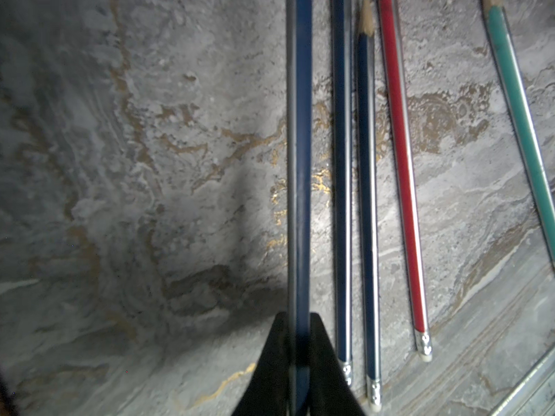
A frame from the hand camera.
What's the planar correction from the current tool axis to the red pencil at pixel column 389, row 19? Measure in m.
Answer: 0.04 to the right; 0.11 up
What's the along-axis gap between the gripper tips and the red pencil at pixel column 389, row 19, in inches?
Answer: 2
